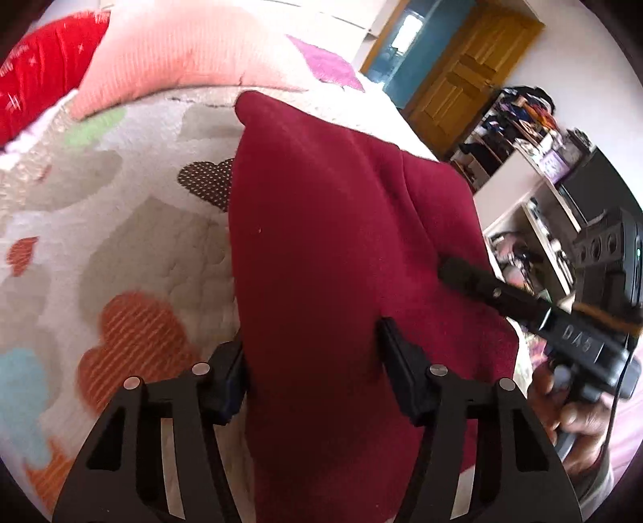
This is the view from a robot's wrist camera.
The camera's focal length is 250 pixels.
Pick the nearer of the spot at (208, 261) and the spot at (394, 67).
spot at (208, 261)
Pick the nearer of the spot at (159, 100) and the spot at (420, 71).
spot at (159, 100)
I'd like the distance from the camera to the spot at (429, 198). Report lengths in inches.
6.5
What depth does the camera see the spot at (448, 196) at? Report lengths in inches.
6.5
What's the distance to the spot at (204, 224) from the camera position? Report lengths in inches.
7.2
